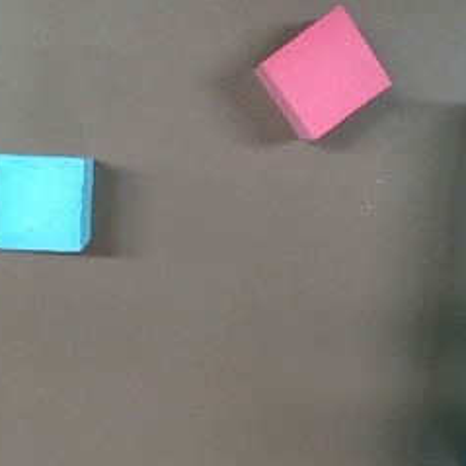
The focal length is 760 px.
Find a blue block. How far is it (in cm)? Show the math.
Position in the image: (39, 192)
Endpoints: (38, 251), (42, 157)
Size in the image = √((42 − 38)² + (251 − 157)²) = 94 px
True size ≈ 6.0 cm
Depth = focal length × true size / size in the image = 760 × 6.0 / 94 = 48.5 cm
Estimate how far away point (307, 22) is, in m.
0.522
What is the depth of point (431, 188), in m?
0.542
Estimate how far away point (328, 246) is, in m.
0.550
